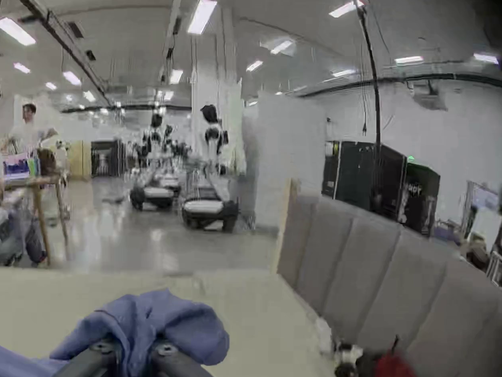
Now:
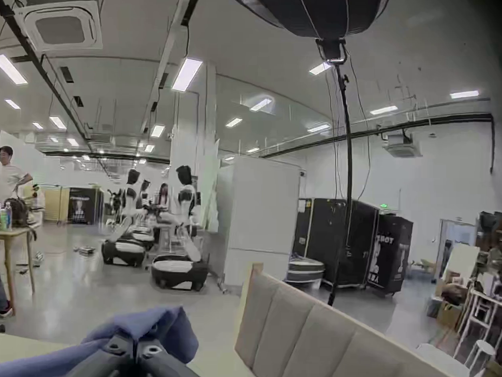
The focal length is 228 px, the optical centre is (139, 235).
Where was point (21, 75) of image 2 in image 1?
[29, 35]
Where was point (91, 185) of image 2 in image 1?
[113, 137]
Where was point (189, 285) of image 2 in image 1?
[220, 225]
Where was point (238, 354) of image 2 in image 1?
[281, 275]
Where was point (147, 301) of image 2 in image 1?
[179, 244]
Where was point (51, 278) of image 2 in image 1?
[81, 229]
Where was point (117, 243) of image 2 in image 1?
[145, 188]
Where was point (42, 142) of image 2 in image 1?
[57, 101]
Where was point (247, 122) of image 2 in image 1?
[268, 65]
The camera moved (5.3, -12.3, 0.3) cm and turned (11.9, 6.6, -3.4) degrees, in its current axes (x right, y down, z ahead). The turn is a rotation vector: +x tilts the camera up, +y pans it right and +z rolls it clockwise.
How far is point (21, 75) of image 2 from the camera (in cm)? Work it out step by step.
Same point in image 1: (29, 35)
Lens distortion: too large to triangulate
Depth ≈ 327.7 cm
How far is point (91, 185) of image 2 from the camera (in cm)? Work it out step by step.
Same point in image 1: (113, 137)
Lens distortion: too large to triangulate
Depth ≈ 732.4 cm
